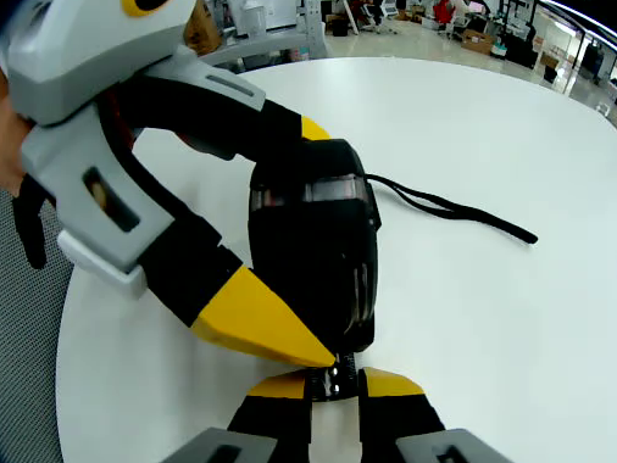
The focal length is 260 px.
Which is nearer in depth, point (465, 178) or point (316, 187)?
point (316, 187)
So how much further back is the strap located at (456, 208) than the tape measure located at (316, 241), then?
~84 mm
Let me know the depth of point (221, 340).
~70 mm
